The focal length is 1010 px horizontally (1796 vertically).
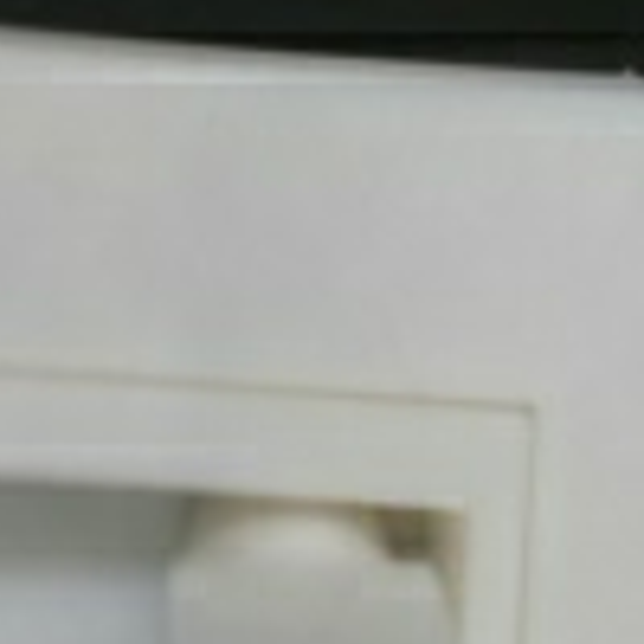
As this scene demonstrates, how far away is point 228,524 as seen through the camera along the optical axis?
0.410 feet

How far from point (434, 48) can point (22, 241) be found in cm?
5.9

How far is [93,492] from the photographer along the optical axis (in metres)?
0.141

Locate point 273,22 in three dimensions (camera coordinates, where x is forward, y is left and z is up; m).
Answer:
(0.139, 0.007, 0.023)

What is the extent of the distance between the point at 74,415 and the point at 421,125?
43 millimetres

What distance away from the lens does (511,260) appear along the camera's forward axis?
11.6cm

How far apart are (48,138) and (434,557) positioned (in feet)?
0.175

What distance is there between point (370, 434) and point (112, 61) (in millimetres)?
37

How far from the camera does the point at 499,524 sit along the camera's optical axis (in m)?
0.119

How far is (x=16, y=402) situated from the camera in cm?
11.3

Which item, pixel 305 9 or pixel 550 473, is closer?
pixel 550 473

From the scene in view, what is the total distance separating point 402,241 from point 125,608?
0.055 metres

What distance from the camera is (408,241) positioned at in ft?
0.375

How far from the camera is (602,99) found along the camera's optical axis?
4.57 inches

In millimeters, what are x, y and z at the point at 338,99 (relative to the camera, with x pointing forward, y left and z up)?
(112, -2, 14)

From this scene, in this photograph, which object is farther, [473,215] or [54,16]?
[54,16]

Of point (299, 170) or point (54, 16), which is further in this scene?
point (54, 16)

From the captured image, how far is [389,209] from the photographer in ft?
0.374

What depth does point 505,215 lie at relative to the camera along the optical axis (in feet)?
0.378

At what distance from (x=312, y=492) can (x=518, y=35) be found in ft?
0.164

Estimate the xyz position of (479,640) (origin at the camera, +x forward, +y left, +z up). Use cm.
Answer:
(12.0, -1.8, -2.1)
